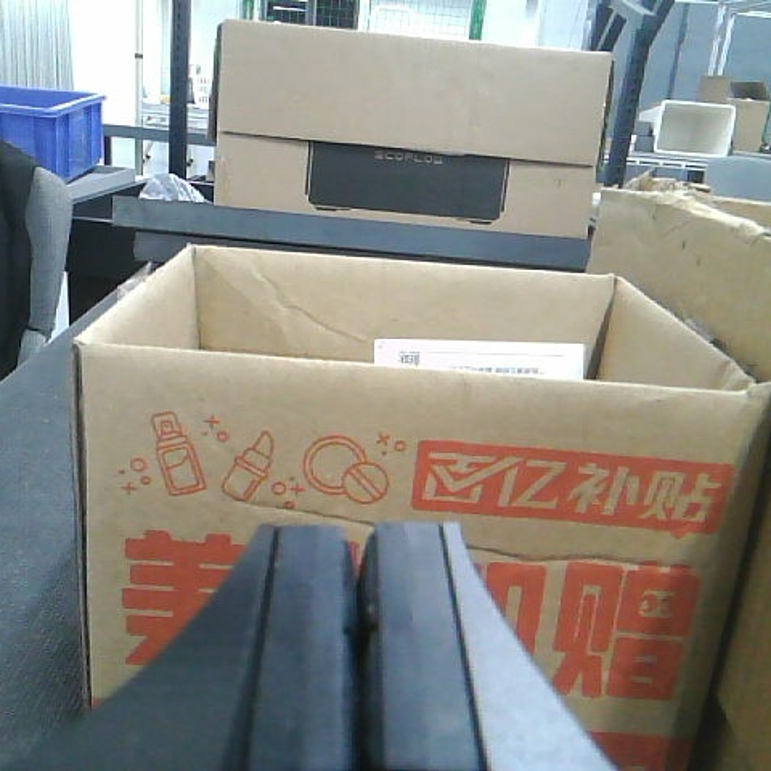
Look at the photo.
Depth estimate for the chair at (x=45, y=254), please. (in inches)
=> Maybe 46.1 inches.
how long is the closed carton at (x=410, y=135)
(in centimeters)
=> Around 45.0 centimeters long.
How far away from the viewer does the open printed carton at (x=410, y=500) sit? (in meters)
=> The open printed carton at (x=410, y=500) sits about 0.238 meters away.
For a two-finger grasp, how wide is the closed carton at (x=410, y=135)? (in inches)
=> 7.9 inches wide.
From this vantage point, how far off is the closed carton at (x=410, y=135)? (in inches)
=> It's about 34.7 inches away.
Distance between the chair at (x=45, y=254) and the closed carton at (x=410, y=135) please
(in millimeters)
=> About 598 millimeters apart.
